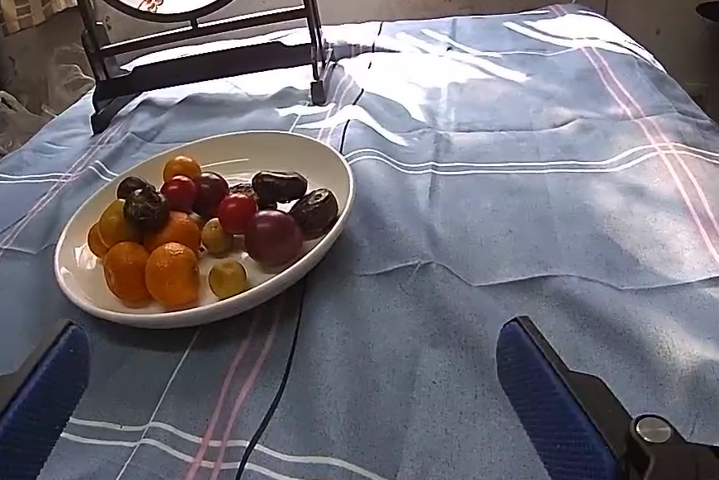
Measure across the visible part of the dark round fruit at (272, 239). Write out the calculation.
True size: about 4.2 cm
Edge pixels: (244, 239), (303, 239)
Size in pixels = 303 - 244 = 59 px
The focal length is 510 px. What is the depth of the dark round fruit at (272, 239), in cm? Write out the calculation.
Distance from the camera = focal length * true size / size in pixels = 510 * 4.2 / 59 = 36.3 cm
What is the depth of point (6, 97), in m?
1.36
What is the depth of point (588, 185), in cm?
37.4
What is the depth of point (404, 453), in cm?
22.3
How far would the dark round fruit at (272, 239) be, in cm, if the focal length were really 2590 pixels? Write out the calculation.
Distance from the camera = focal length * true size / size in pixels = 2590 * 4.2 / 59 = 184.4 cm
